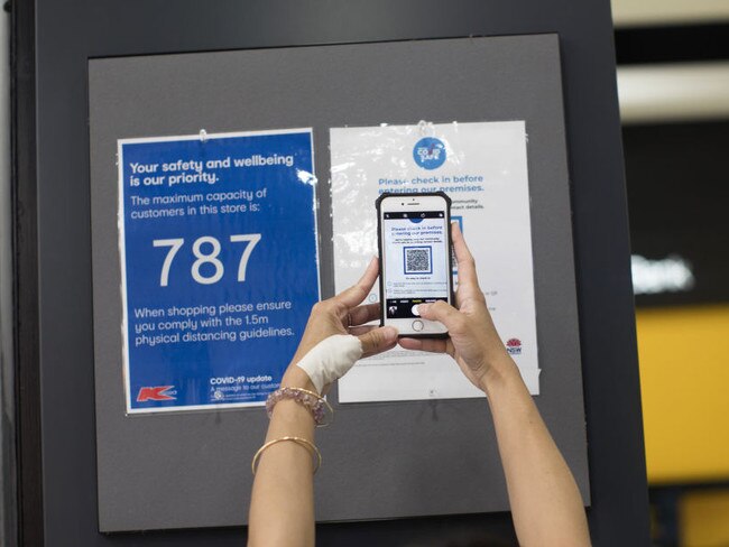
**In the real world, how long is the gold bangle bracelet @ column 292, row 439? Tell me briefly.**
Best guess, 0.06 meters.

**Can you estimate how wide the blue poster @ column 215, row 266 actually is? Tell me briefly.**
It measures about 0.22 meters.

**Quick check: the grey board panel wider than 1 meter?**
Nope.

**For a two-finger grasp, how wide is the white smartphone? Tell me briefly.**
The white smartphone: about 0.07 meters.

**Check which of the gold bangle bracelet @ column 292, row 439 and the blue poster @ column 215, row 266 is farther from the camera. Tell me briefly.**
That's the blue poster.

